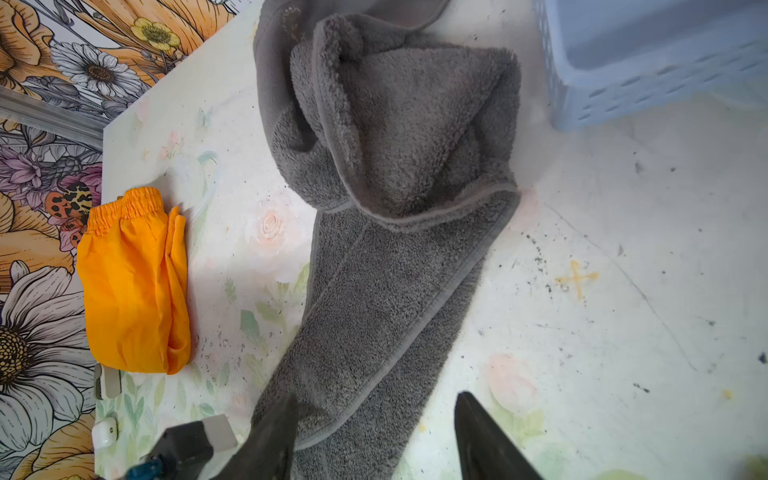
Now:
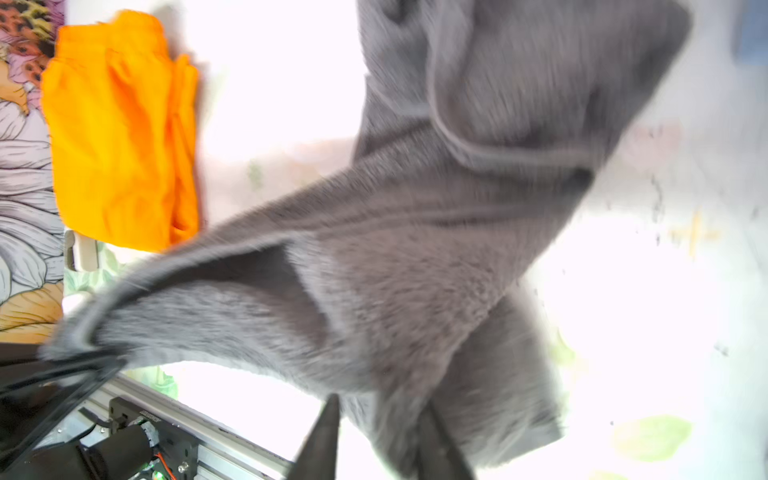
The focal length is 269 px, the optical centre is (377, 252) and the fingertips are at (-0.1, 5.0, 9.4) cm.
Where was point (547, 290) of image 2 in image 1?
[471, 354]
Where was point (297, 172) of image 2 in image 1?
[260, 281]
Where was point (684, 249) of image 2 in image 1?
[573, 293]
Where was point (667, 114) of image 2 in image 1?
[522, 181]
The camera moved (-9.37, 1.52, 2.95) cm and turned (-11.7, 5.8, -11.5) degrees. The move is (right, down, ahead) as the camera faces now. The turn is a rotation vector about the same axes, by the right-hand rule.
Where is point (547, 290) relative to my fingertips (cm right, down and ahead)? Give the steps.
Same point in image 1: (471, 354)
Lens distortion: small
Corrected for the turn = (471, 354) rotated by (11.7, -5.8, 11.5) degrees = (422, 306)
Disparity in x = 422 - 547 = -125 px
Pixels from centre = 422 - 377 = 45 px
Depth = (focal length · move right - pixels from centre · move ahead) / disparity = (269 · (-9.37) - 45 · 2.95) / (-125) = (-2520.53 - 132.75) / (-125) = -2653.28 / (-125) = 21.2 cm
Right of the camera ≈ 13.4 cm
Down from the camera ≈ 2.7 cm
Offset = (right, down, depth) - fingertips = (13.4, 2.7, 21.2) - (-0.1, 5.0, 9.4) = (13.5, -2.3, 11.8) cm
Between the fingers? no
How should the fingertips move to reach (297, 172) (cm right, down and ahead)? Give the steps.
Same point in image 1: (260, 281)
Lens distortion: small
Corrected for the turn = (260, 281) rotated by (11.7, -5.8, 11.5) degrees = (227, 198)
Disparity in x = 227 - 297 = -70 px
Pixels from centre = 227 - 377 = -150 px
Depth = (focal length · move right - pixels from centre · move ahead) / disparity = (269 · (-9.37) - (-150) · 2.95) / (-70) = (-2520.53 - (-442.5)) / (-70) = -2078.03 / (-70) = 29.7 cm
Right of the camera ≈ -8.8 cm
Down from the camera ≈ -8.4 cm
Offset = (right, down, depth) - fingertips = (-8.8, -8.4, 29.7) - (-0.1, 5.0, 9.4) = (-8.7, -13.4, 20.3) cm
Between the fingers? no
